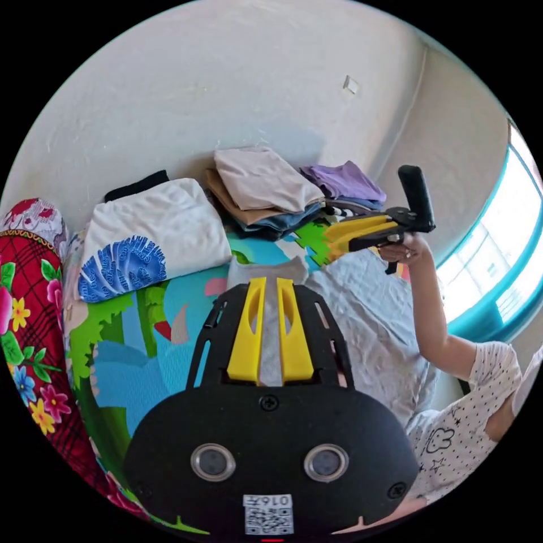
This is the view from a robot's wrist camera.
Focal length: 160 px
Question: Who's farther from the camera here, pixel column 148, row 184 or pixel column 173, row 257?
Answer: pixel column 148, row 184

Question: Between pixel column 335, row 219 and pixel column 352, row 287, which is further from where the shot was taken?
Answer: pixel column 335, row 219

Question: Quick one: pixel column 330, row 382 nearer the lens than pixel column 308, row 275?
Answer: yep

Question: Find the real distance, not the image one, between pixel column 148, row 184 and pixel column 335, row 219. Give it in meters.
Answer: approx. 0.735 m

Question: Tell me the distance from the camera to pixel column 227, row 299. Give it in meters.
Answer: approx. 0.097 m

Question: Please compute the straight-line distance between pixel column 308, row 275 and pixel column 227, row 299. Give it in meters.
Answer: approx. 0.341 m

Question: Estimate how far pixel column 173, row 257 lies from pixel column 330, row 382 in the physical scene. Give it in meters.
Answer: approx. 0.361 m

